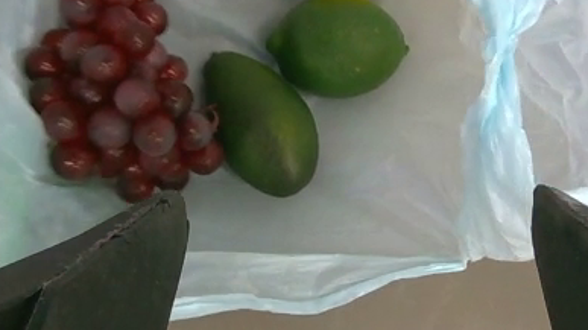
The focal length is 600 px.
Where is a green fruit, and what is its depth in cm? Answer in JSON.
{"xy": [336, 46], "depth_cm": 36.0}
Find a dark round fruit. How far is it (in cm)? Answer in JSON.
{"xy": [73, 160], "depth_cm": 28.6}
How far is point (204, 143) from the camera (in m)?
0.313
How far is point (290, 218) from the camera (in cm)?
33.9
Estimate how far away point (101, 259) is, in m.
0.102
